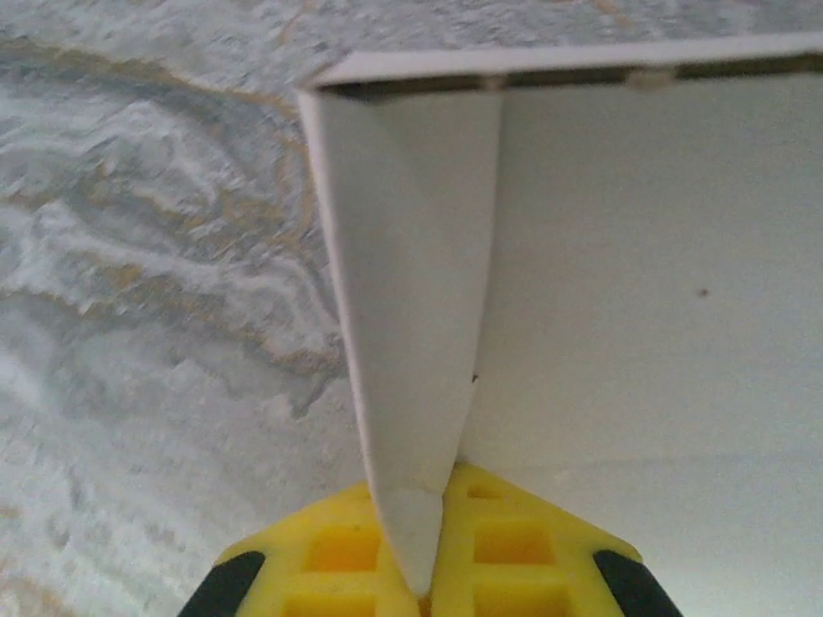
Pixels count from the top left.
the white thin-cardboard paper box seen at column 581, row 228 forward separation from the gripper tips along the gripper's axis	41 millimetres
side shift to align with the white thin-cardboard paper box	right by 35 millimetres
TCP vertical move in camera frame for the white thin-cardboard paper box	up
